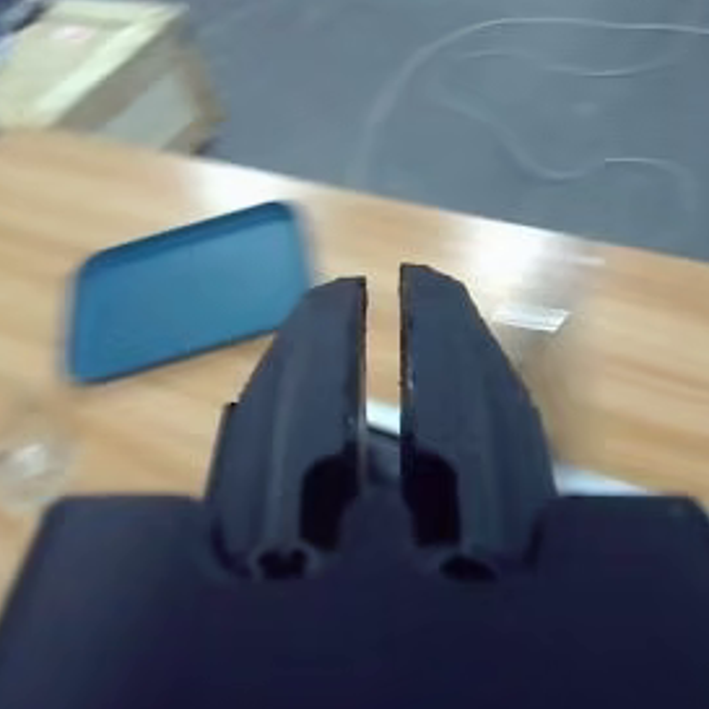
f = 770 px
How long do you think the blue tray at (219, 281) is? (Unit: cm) Roughly 22.5 centimetres.
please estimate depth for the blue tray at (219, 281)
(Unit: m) Roughly 0.717 metres.
